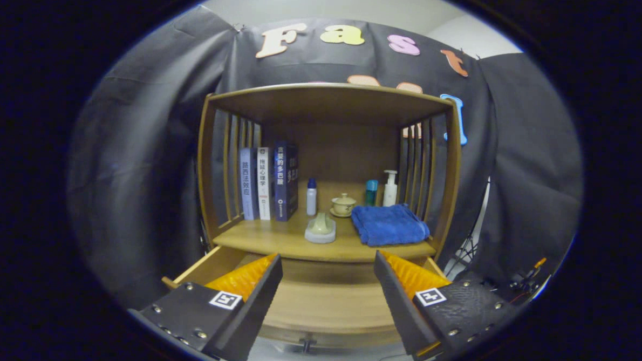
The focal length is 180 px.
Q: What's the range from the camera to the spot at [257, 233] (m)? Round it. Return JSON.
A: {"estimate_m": 0.43}
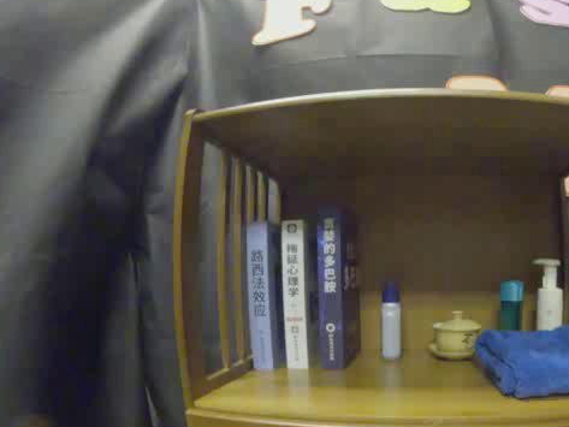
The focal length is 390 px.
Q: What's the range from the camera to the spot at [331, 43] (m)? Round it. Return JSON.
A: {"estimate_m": 0.92}
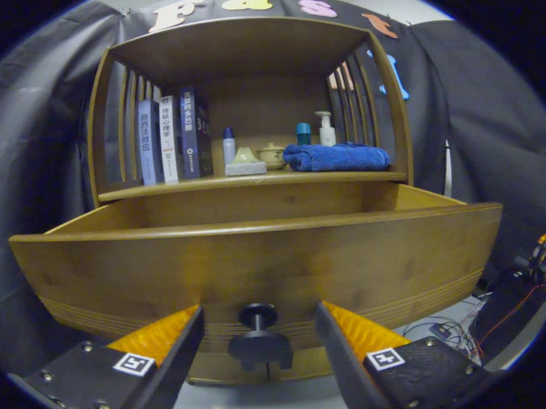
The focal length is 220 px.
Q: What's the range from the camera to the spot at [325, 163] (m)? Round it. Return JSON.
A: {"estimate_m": 0.36}
